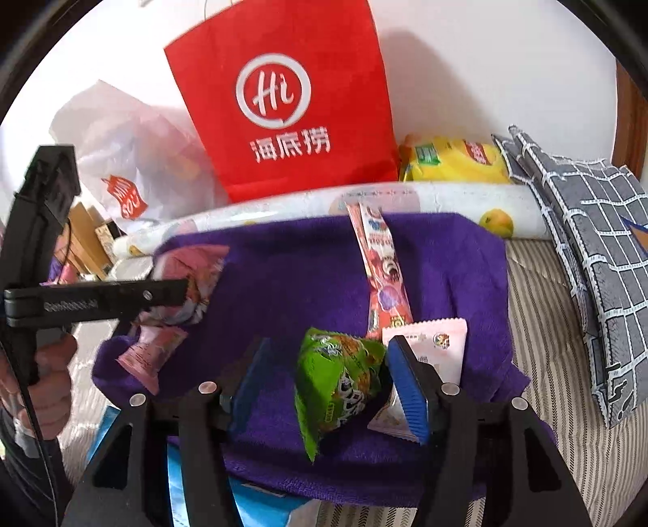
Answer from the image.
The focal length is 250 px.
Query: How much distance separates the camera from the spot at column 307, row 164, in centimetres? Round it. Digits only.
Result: 25
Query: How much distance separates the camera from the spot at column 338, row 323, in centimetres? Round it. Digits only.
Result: 18
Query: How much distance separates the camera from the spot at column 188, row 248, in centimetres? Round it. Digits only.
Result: 18
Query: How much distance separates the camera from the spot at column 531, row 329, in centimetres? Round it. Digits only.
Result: 14
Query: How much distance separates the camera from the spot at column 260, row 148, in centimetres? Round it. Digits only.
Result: 25
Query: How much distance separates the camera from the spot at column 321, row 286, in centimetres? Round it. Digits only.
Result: 21
